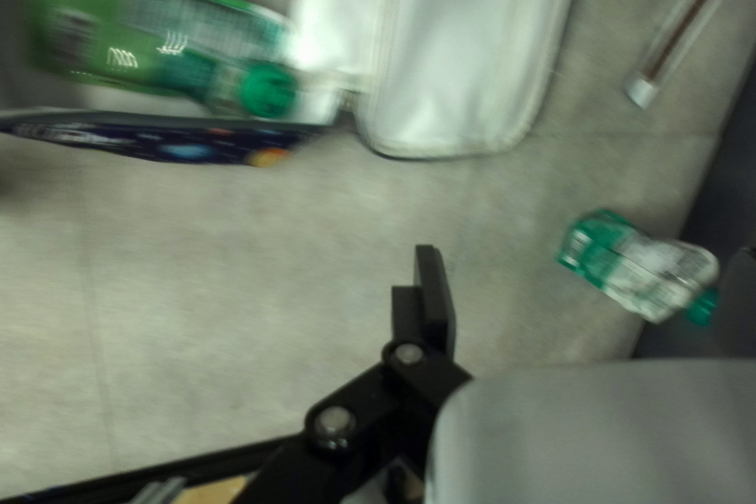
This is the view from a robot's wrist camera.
(1) Estimate the real-world distance between the bottle at column 654, row 273 and the lid at column 269, row 86. Use centimetres. No need to be exact.
Solution: Approximately 36cm.
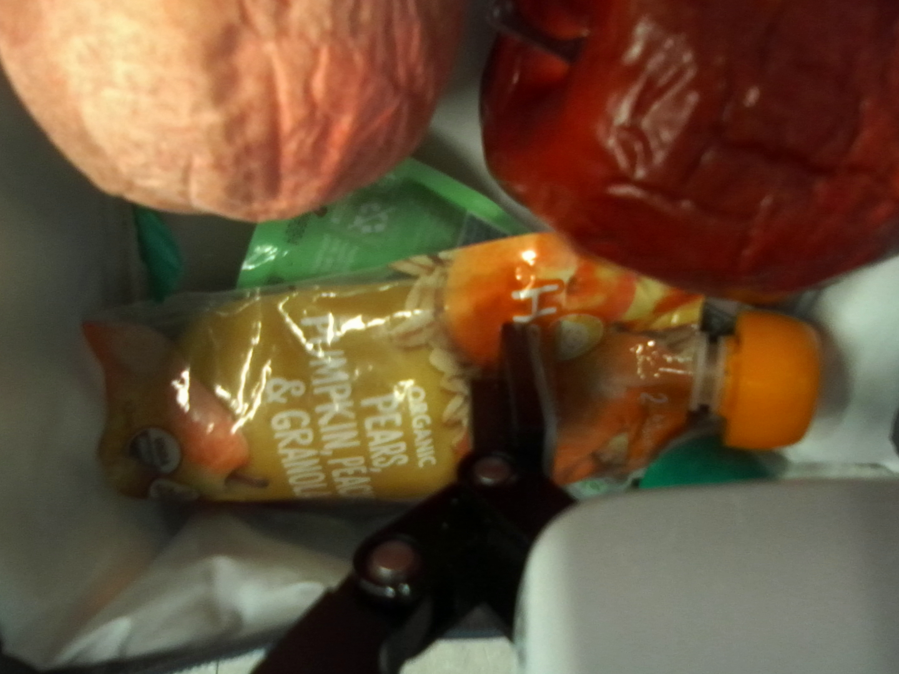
(2) Estimate the real-world distance between the green packet at column 417, row 214 and the orange cap at column 770, row 366. Use centimetres. No need to be exact.
Solution: Approximately 9cm.
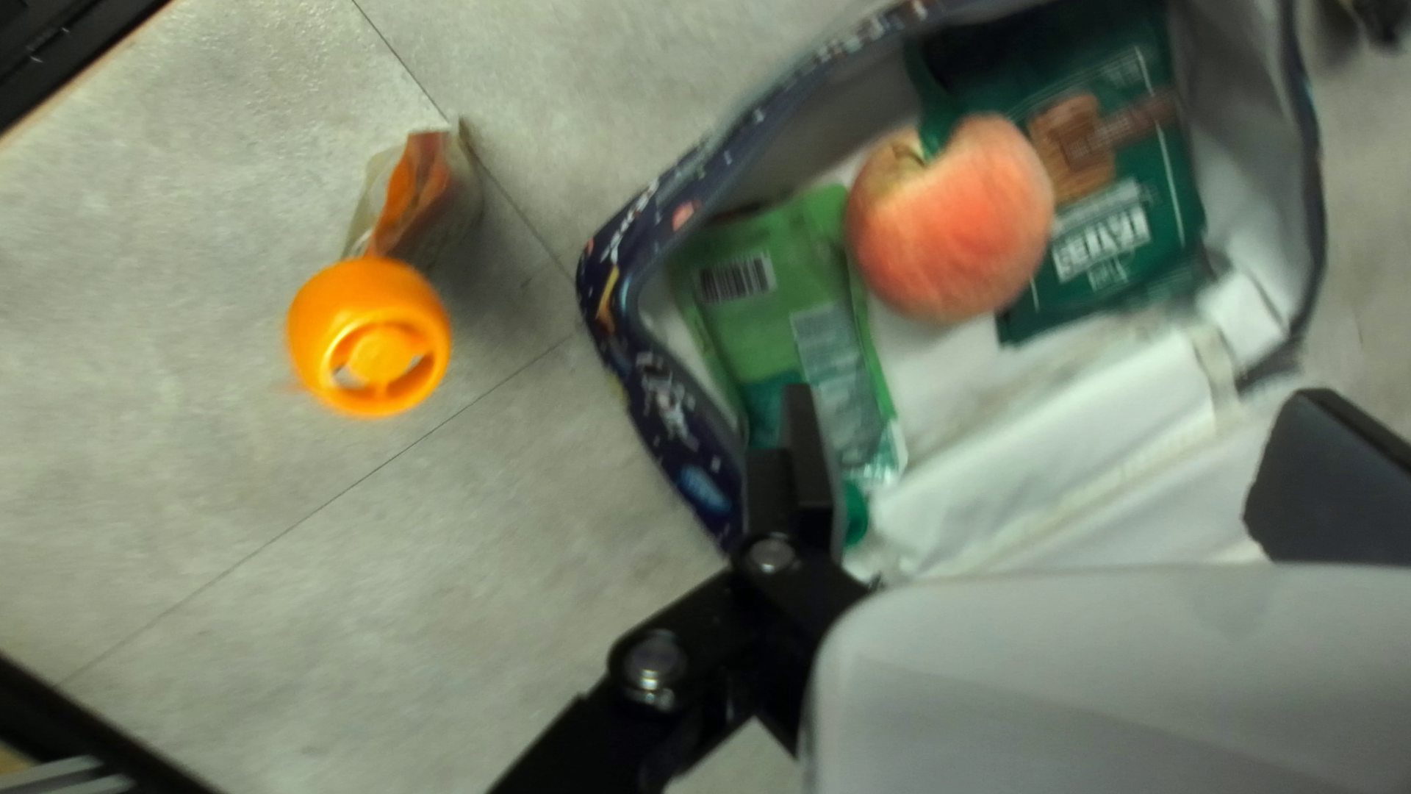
(3) Estimate the real-world distance between the apple at column 952, row 213 and the green pouch at column 1060, row 67. Use centimetres. No need to be exact.
Solution: Approximately 8cm.
